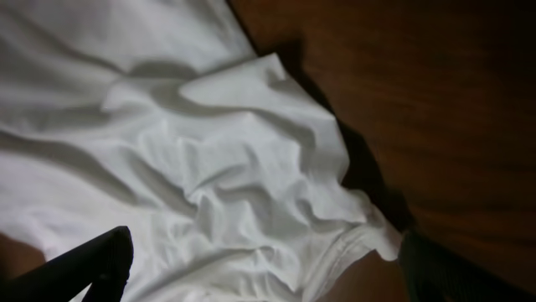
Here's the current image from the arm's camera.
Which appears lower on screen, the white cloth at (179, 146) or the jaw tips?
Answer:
In the 2D image, the jaw tips appear lower than the white cloth at (179, 146).
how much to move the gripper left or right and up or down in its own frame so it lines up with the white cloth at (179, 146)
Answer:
Move 8.0 centimetres left and 3.0 centimetres down.
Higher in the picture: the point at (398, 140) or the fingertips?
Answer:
In the picture, the point at (398, 140) appears higher than the fingertips.
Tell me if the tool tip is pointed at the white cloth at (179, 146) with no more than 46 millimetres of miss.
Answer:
no
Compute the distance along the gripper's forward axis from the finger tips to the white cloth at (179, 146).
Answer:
That'd be 15.6 centimetres.
